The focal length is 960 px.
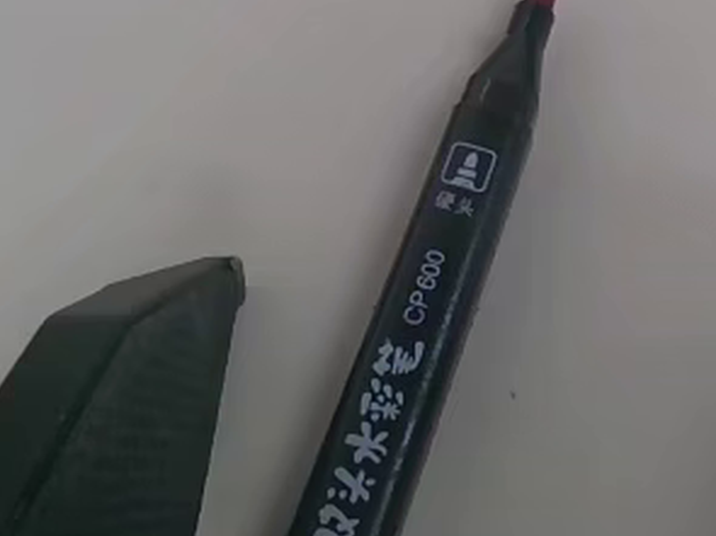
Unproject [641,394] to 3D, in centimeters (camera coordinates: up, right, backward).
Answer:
(-1.4, 3.1, -10.2)

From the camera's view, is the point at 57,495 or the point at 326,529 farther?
the point at 326,529

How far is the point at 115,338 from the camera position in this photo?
74 millimetres

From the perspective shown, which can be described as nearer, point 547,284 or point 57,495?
point 57,495

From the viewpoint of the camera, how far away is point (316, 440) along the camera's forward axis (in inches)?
4.20

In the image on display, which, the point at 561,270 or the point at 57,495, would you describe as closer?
the point at 57,495

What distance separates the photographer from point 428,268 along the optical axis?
0.098 m

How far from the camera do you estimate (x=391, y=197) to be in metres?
0.115

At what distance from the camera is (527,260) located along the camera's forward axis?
109 millimetres

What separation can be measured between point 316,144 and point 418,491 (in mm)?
43

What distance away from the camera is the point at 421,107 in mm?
118

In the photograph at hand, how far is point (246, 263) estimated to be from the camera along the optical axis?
0.374 ft

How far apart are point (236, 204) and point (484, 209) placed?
32 mm

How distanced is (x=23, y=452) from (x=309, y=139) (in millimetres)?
62

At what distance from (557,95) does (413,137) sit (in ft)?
0.060

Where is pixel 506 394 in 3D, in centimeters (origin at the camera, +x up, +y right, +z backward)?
(-1.4, 1.6, -10.5)

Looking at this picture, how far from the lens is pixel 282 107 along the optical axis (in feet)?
0.394

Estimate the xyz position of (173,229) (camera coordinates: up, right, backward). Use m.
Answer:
(0.005, -0.021, -0.116)

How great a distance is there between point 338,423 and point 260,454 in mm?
15

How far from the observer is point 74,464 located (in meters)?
0.067
